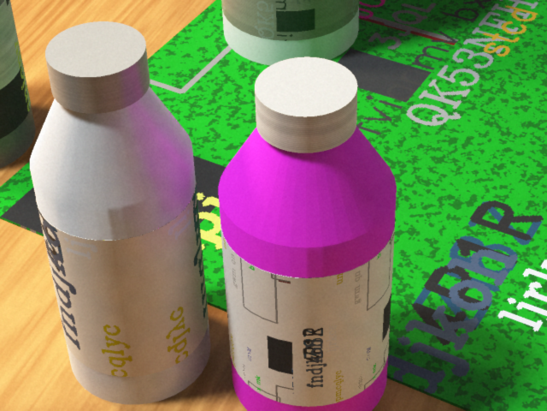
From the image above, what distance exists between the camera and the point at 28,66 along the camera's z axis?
0.585m

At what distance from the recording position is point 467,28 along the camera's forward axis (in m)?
0.597

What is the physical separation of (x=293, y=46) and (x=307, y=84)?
0.225m

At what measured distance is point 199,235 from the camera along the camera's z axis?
0.401m

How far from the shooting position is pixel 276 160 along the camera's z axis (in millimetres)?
349

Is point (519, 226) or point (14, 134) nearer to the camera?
point (519, 226)

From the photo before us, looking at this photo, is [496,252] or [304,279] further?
[496,252]

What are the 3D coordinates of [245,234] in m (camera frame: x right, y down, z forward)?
(-0.008, 0.009, 0.357)

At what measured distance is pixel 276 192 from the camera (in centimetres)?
35.0

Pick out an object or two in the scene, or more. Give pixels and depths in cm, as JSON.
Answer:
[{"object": "bottle", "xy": [120, 220], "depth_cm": 36.5}]

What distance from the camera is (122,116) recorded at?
1.169ft

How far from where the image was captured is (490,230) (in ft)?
1.586

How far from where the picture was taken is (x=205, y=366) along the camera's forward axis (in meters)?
0.434

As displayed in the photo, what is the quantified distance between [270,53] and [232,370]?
0.201 metres

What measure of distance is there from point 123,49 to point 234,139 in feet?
0.599

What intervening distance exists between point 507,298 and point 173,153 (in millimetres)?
156

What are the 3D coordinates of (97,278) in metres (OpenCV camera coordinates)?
(-0.057, 0.023, 0.382)
